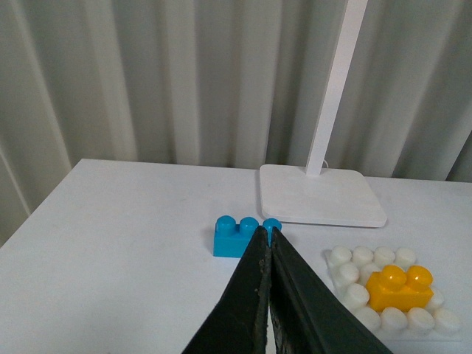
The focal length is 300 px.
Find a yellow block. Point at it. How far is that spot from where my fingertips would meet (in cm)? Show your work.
Where the fingertips would meet: pixel (265, 234), depth ≈ 10.2 cm
Yellow block: pixel (392, 287), depth ≈ 33.5 cm
Ahead = object depth - fingertip depth = 33.5 - 10.2 = 23.3 cm
Right of the fingertips ≈ 17.0 cm
Down from the fingertips ≈ 10.4 cm
Straight-line distance = sqrt(ahead^2 + right^2 + down^2) = sqrt(23.3^2 + 17.0^2 + 10.4^2) = 30.7 cm
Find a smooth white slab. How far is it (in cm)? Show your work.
Pixel: (336, 197)
Edges: (261, 192), (377, 200)
Span in the image = sqrt((377 - 261)^2 + (200 - 192)^2) = 116 px
Actual span ≈ 22.0 cm
Distance from the camera = focal length * actual span / span in the image = 300 * 22.0 / 116 = 56.9 cm
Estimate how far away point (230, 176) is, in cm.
63.7
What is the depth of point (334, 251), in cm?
41.8
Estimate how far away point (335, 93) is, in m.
0.494
